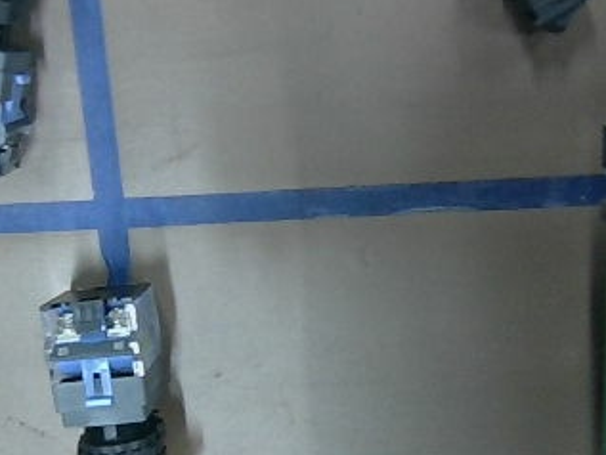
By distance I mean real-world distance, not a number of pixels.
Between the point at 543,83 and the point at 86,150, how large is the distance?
14.8 centimetres

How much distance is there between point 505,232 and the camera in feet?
0.969

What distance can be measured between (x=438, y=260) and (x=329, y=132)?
5.6cm

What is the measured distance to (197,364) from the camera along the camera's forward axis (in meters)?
0.304

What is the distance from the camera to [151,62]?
0.287m

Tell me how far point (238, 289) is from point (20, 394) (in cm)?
8.8

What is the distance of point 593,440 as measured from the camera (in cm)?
30.7

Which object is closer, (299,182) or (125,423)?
(125,423)

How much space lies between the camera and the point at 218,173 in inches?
11.54

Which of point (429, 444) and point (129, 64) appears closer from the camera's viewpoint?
point (129, 64)

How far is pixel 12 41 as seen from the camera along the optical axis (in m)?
0.285

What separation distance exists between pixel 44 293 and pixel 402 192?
0.414 feet

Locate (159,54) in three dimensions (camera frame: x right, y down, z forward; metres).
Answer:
(-0.046, -0.055, 0.287)

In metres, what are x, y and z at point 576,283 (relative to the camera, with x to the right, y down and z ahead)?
(0.090, 0.019, 0.298)

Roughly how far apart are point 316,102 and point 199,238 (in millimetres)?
59

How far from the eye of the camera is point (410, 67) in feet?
0.941

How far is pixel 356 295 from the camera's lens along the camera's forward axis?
11.79 inches

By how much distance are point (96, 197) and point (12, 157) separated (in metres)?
0.030

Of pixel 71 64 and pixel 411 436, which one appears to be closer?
pixel 71 64

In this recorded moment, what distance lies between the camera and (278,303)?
0.986ft

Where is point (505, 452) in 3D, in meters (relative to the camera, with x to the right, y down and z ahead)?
(0.070, 0.078, 0.308)
